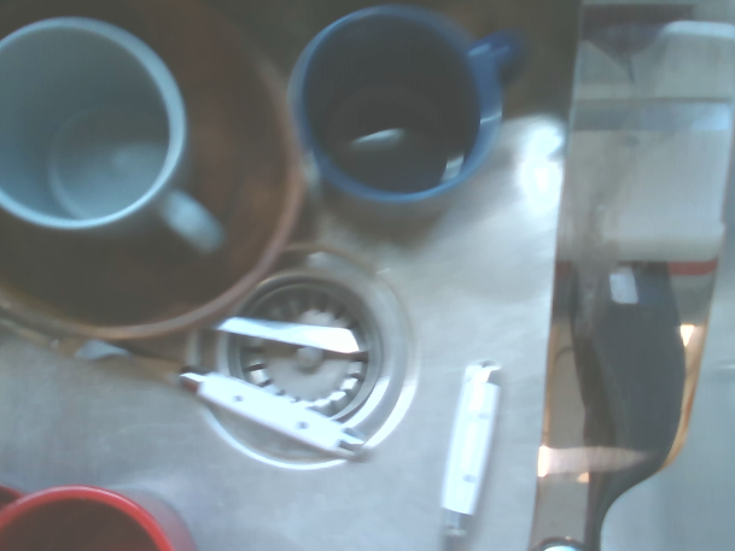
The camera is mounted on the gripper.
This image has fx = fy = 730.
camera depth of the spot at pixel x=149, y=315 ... 0.368 meters
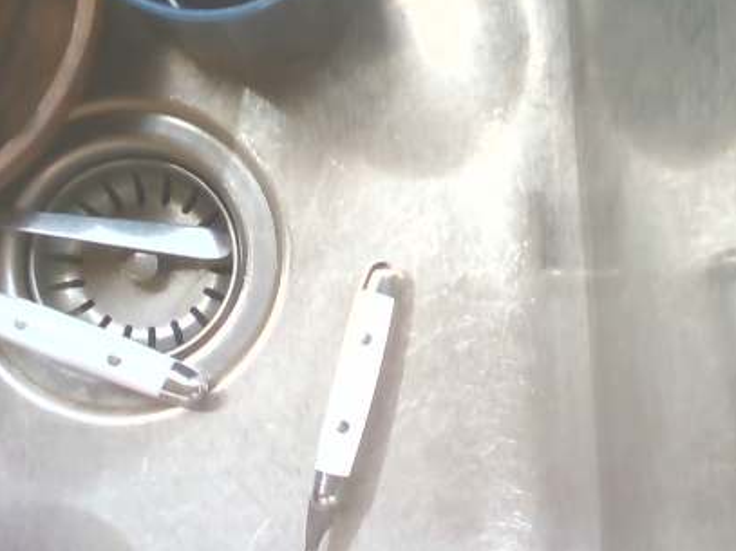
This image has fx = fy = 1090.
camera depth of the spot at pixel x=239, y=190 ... 0.425 meters
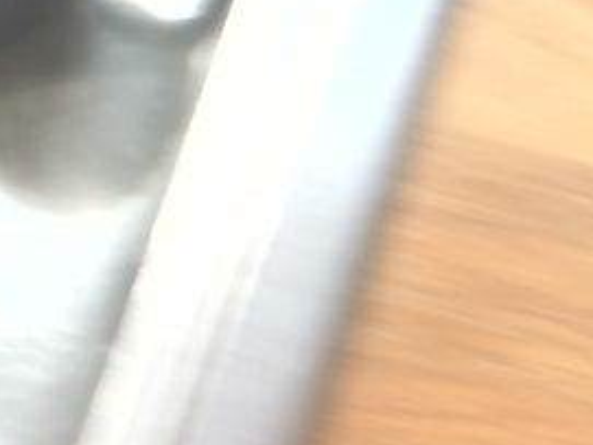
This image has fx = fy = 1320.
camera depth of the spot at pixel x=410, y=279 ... 0.282 meters
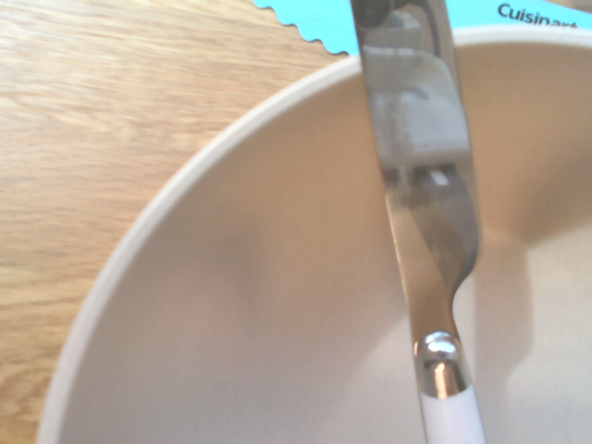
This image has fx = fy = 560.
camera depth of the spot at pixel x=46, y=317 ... 0.198 meters
